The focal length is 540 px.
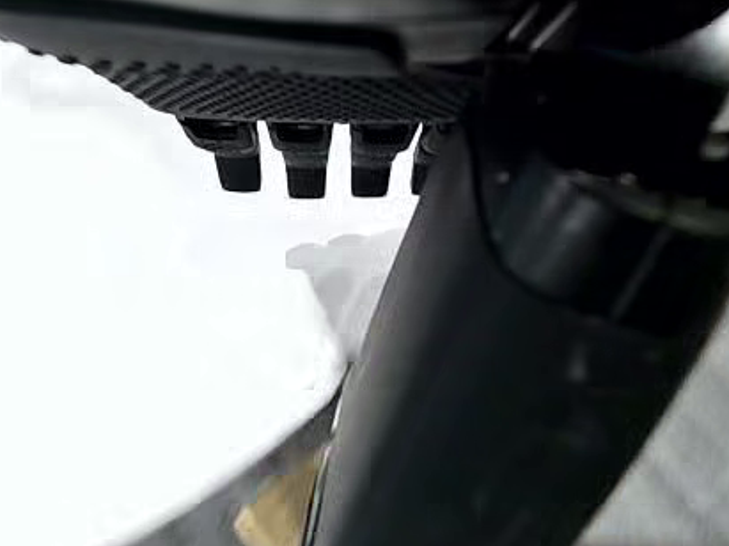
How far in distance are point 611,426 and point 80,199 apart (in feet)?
1.04

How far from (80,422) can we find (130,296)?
0.07 meters

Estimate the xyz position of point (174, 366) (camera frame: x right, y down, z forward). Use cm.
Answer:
(-9.8, 4.8, 27.5)

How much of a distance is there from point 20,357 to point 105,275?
0.06 meters

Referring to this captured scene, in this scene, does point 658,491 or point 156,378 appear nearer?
point 156,378

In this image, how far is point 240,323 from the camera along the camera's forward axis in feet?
0.93

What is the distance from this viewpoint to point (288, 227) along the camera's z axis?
0.30 metres

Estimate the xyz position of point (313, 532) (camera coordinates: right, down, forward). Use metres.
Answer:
(-0.008, 0.040, 0.083)

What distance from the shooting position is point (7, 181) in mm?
306

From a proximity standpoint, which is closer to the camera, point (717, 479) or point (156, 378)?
point (156, 378)

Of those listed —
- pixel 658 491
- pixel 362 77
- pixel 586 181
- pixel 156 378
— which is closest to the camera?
pixel 586 181

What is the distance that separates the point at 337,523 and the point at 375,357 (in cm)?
2.7

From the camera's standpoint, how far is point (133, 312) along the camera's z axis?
0.926ft

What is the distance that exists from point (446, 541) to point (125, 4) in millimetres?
67

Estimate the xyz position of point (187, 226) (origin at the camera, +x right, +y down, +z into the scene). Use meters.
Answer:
(-0.099, -0.026, 0.298)

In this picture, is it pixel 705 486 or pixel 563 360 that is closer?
pixel 563 360

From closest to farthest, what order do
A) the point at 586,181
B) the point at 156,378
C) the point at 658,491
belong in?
the point at 586,181, the point at 156,378, the point at 658,491

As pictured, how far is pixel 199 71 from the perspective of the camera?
0.208 feet

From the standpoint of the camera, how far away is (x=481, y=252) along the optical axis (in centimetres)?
4.7

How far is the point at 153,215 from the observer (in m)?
0.30

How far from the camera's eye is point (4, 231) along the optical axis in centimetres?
29.6

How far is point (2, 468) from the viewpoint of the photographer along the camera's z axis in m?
0.26

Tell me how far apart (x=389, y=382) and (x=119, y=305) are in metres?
0.26
